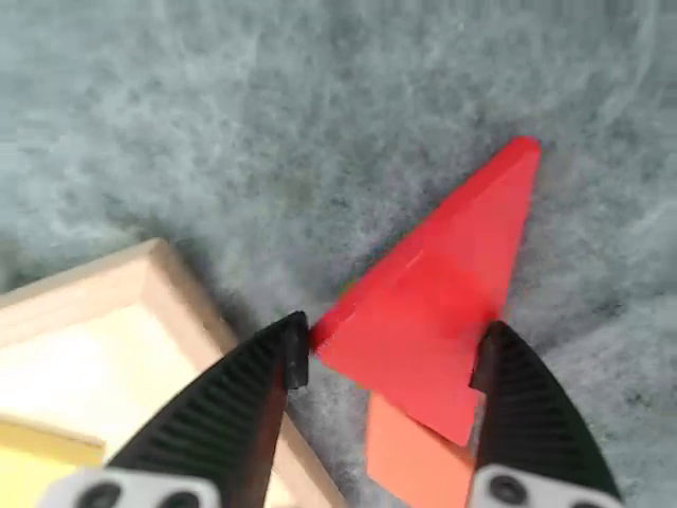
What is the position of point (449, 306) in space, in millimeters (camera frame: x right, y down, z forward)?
(23, 12, 111)

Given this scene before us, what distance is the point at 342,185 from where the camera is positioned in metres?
0.109

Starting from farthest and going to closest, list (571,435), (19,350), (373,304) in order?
1. (19,350)
2. (373,304)
3. (571,435)

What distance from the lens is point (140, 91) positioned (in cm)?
9.8

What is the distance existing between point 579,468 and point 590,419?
3.19 inches

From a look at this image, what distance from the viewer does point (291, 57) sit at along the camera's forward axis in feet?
0.309

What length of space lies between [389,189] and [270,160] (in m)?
0.028

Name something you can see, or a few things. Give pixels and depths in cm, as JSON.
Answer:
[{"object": "red triangle", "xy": [436, 302], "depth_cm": 10.9}]

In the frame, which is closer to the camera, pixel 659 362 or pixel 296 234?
pixel 296 234

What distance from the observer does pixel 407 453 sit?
0.144m

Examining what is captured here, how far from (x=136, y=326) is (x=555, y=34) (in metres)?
0.117

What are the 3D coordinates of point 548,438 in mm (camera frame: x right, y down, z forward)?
(35, 33, 85)

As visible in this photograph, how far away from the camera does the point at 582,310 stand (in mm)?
126

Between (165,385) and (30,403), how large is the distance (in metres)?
0.042

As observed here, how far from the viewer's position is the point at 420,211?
0.368 feet

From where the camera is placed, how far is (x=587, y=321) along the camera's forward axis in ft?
0.421

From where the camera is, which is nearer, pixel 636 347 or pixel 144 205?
pixel 144 205

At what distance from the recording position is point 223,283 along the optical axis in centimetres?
12.3
